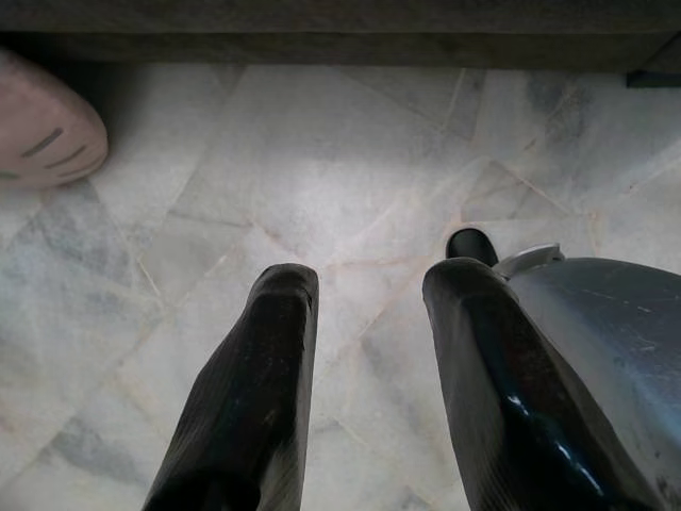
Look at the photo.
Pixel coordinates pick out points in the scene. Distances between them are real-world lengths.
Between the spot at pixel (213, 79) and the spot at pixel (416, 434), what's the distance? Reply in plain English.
Going straight from the spot at pixel (213, 79) to the spot at pixel (416, 434) covers 25.8 inches.

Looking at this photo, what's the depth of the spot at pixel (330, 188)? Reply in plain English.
The scene depth at the spot at pixel (330, 188) is 26.4 inches.

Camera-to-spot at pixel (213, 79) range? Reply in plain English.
The distance between the camera and the spot at pixel (213, 79) comes out to 28.0 inches.

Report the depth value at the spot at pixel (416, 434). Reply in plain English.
The distance from the camera to the spot at pixel (416, 434) is 25.9 inches.

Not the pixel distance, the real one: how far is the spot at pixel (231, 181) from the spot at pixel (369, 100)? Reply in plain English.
Measured in 3D, the distance from the spot at pixel (231, 181) to the spot at pixel (369, 100) is 10.0 inches.

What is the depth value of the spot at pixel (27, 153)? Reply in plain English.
From the viewpoint of this photo, the spot at pixel (27, 153) is 23.9 inches away.

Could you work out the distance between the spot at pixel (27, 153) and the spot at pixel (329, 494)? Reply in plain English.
From the spot at pixel (27, 153) to the spot at pixel (329, 494) it is 26.8 inches.

